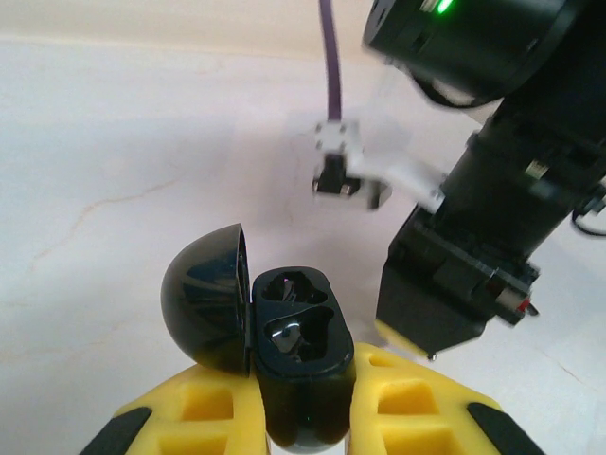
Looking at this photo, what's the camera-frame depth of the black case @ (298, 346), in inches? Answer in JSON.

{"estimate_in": 3.3}

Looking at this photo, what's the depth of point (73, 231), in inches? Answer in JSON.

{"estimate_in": 9.8}

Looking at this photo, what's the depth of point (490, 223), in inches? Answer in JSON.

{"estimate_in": 6.8}

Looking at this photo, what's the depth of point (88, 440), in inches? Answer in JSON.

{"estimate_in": 6.7}

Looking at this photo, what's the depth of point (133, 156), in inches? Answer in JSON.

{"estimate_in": 12.8}

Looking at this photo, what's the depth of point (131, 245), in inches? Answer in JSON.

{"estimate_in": 10.1}

